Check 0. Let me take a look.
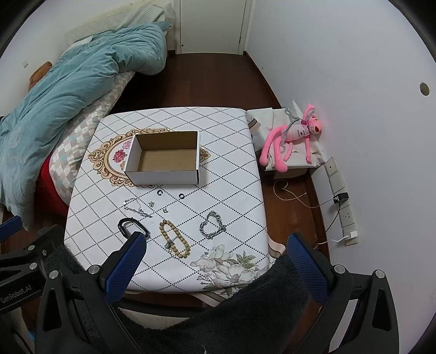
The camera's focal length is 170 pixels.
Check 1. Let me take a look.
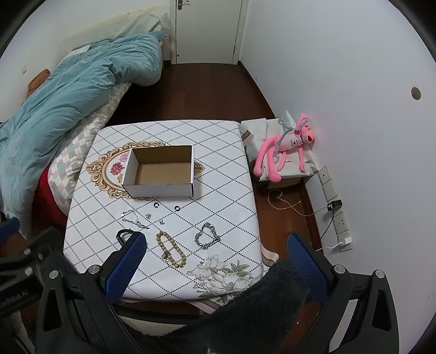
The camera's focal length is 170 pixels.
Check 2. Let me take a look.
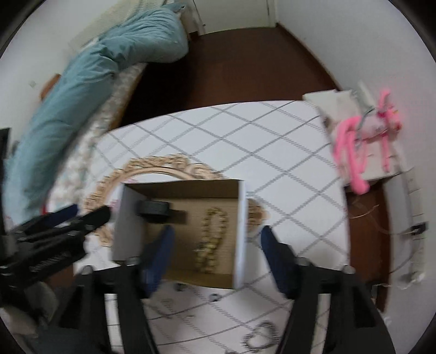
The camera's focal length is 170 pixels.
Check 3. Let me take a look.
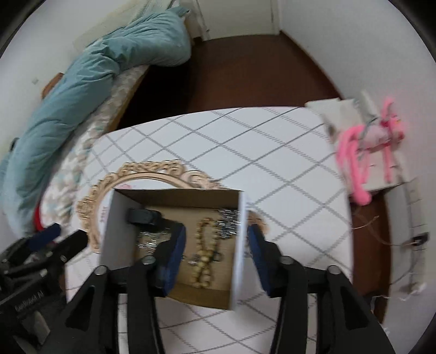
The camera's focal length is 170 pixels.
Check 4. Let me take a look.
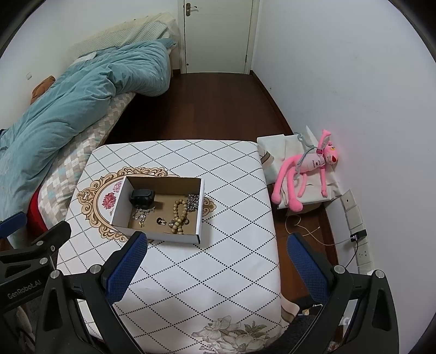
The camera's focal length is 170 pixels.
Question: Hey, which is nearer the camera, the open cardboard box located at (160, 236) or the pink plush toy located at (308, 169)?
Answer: Going with the open cardboard box.

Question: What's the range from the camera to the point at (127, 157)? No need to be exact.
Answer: Roughly 463 millimetres from the viewpoint.

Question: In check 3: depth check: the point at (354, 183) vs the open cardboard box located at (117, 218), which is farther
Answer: The point at (354, 183) is farther.

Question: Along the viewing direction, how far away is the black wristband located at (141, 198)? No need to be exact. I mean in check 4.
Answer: It's roughly 340 millimetres from the lens.

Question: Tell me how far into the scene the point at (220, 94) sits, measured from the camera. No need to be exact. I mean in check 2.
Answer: 961 millimetres, roughly.

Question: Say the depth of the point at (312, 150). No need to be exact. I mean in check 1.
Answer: Its depth is about 832 millimetres.

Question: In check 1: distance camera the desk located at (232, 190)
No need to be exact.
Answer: That's 468 millimetres.

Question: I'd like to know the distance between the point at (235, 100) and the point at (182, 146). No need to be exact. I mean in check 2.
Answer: 771 millimetres

